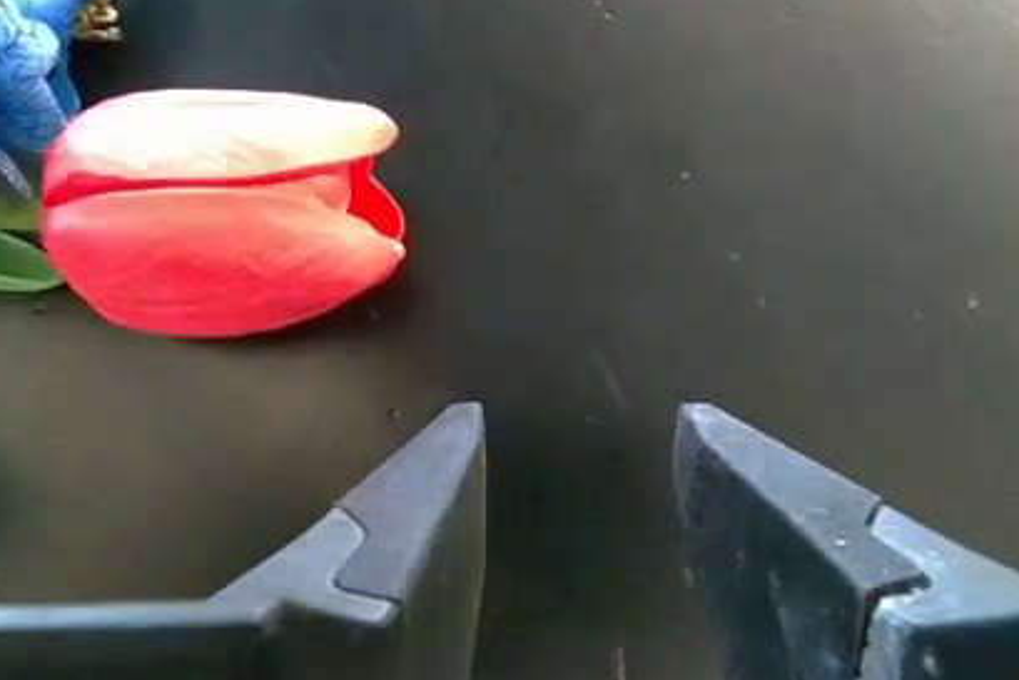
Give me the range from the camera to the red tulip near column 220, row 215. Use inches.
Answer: I'd estimate 3.9 in.
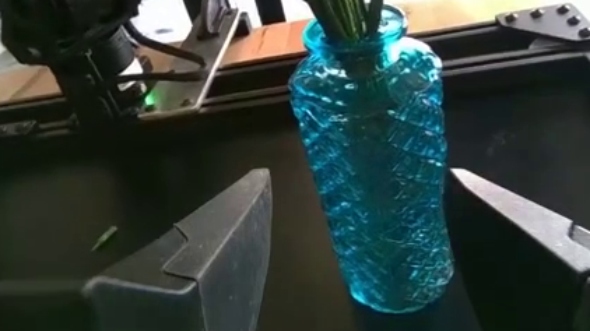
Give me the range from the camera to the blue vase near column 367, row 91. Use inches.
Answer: I'd estimate 5.8 in.
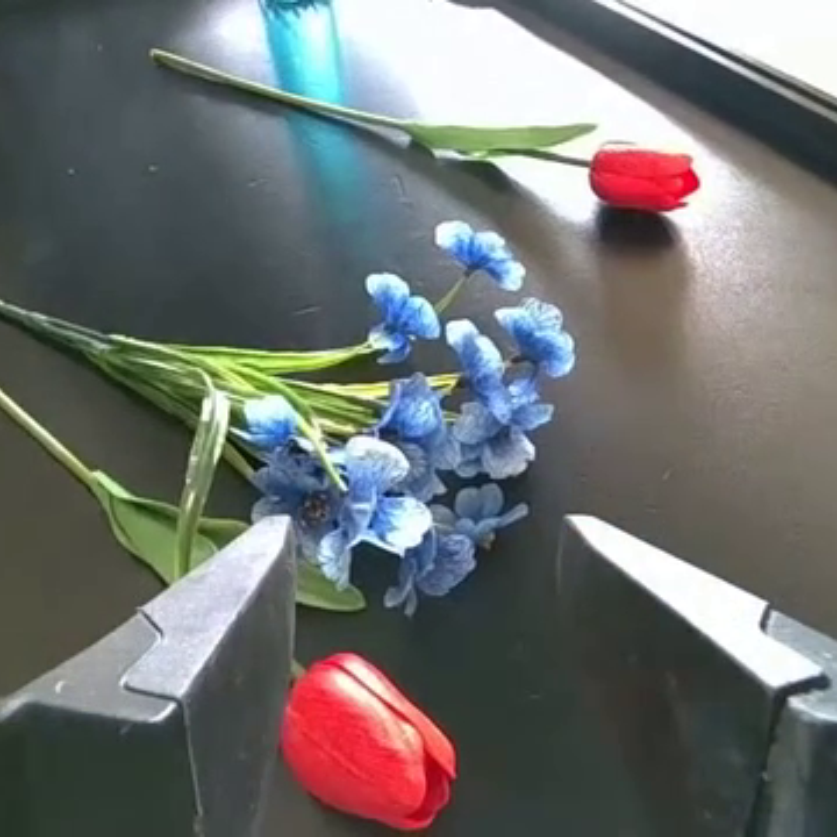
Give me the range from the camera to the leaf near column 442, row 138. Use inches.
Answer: I'd estimate 15.1 in.
